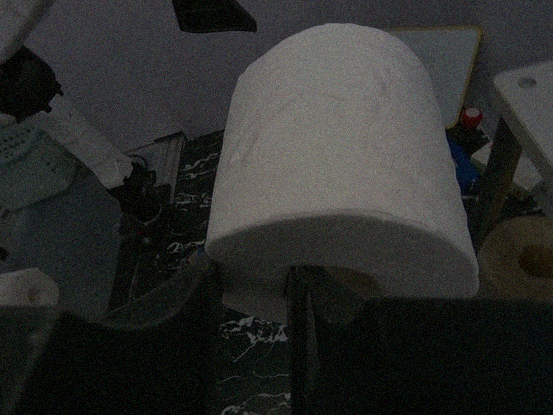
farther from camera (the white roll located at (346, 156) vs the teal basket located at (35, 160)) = teal basket
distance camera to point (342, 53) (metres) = 0.13
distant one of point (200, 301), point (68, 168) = point (68, 168)
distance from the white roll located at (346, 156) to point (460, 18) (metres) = 0.83
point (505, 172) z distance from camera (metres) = 0.32
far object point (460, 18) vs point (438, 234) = point (460, 18)
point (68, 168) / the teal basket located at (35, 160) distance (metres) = 0.11
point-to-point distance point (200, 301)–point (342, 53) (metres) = 0.11
